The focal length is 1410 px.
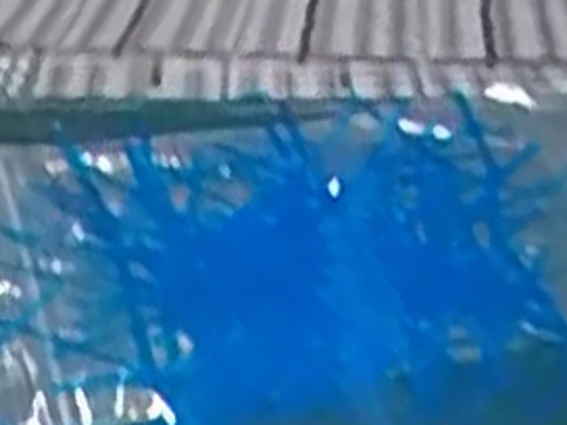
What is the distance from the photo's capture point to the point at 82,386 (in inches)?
12.27

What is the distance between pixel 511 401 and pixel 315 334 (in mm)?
53

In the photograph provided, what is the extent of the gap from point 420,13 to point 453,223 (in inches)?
6.12

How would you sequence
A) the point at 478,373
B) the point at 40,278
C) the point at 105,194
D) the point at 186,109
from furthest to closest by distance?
the point at 186,109 > the point at 105,194 > the point at 40,278 > the point at 478,373

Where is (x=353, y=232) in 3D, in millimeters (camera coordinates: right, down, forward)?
(19, 5, 387)

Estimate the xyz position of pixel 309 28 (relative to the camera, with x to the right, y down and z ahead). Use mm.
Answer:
(9, -66, 503)

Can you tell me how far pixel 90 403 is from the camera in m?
0.308

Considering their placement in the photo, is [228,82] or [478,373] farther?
[228,82]

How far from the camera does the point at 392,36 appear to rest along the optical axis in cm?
50.0

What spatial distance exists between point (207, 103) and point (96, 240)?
9.3 cm

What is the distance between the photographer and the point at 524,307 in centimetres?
33.8

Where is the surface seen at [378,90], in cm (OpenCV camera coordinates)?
(3.1, -3.9, 45.8)

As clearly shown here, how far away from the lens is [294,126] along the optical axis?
0.433 m

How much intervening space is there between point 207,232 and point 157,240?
0.58 inches

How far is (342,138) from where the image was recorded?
43.2 cm

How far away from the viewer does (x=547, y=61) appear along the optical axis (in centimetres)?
48.1

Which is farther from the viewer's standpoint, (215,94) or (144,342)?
(215,94)

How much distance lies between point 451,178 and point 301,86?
0.080 meters

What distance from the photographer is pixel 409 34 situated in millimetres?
502

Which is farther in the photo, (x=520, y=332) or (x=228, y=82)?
(x=228, y=82)

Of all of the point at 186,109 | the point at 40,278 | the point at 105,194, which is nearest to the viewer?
the point at 40,278

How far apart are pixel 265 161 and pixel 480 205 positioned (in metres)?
0.071

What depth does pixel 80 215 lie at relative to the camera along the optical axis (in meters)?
0.384
